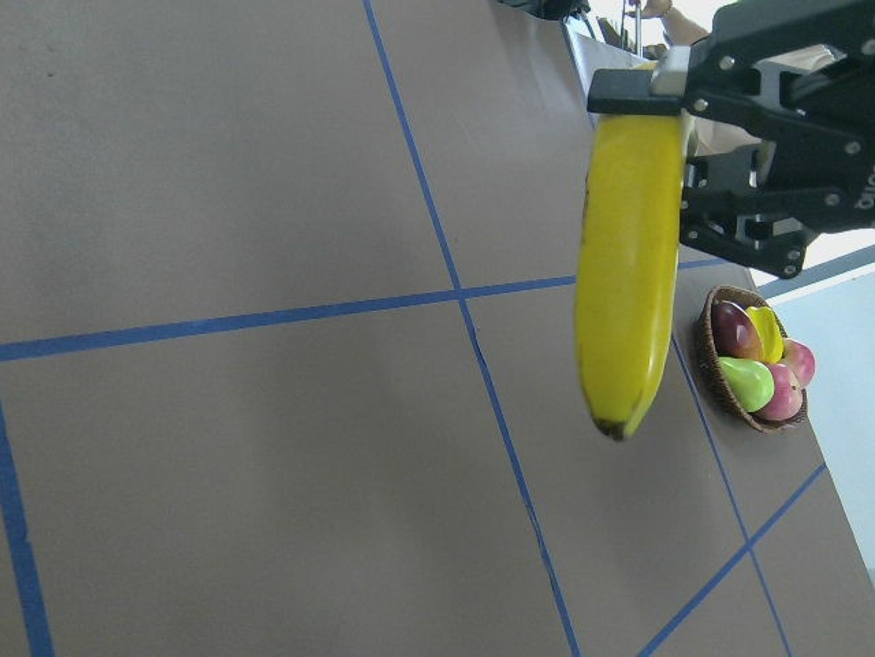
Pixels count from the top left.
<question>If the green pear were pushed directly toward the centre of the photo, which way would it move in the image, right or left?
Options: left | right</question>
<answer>left</answer>
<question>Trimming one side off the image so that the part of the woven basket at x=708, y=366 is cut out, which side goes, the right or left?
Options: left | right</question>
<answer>right</answer>
